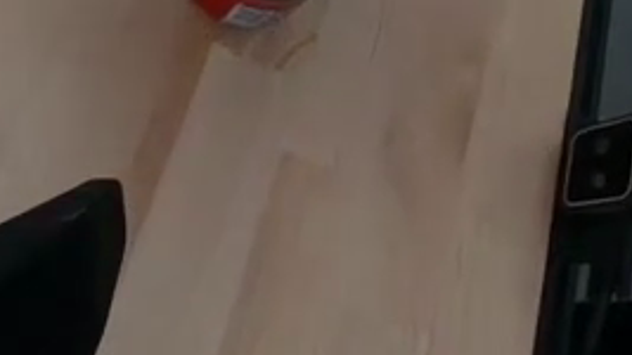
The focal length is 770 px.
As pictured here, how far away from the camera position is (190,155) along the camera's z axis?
1.080 feet

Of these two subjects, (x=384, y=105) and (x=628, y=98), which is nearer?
(x=384, y=105)

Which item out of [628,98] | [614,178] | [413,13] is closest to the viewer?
[614,178]

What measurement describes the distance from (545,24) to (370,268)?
18.0 centimetres

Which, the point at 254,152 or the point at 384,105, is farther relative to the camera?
the point at 384,105

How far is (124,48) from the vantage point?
326 millimetres

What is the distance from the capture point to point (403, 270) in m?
0.36

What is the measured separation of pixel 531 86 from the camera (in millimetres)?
413

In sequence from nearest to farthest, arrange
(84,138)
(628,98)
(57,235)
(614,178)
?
(57,235) < (84,138) < (614,178) < (628,98)

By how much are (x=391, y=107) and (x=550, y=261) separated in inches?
4.46

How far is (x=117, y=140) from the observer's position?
12.51 inches

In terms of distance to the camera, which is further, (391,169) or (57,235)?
(391,169)

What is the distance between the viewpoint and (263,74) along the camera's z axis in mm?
350

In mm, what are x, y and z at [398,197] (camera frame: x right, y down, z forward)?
(39, 9, 367)

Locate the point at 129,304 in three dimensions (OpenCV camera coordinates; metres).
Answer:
(-0.073, 0.049, 0.309)

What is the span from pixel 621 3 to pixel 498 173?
57.69 inches

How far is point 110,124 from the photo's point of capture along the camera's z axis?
31.8cm

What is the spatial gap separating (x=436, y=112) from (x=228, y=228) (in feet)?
0.41

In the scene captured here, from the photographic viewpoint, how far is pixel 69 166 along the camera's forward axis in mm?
309

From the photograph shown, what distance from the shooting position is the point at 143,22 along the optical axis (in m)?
0.33

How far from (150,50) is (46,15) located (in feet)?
0.15

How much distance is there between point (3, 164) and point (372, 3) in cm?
19.0

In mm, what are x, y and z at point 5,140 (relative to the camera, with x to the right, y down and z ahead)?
(-121, -15, 301)
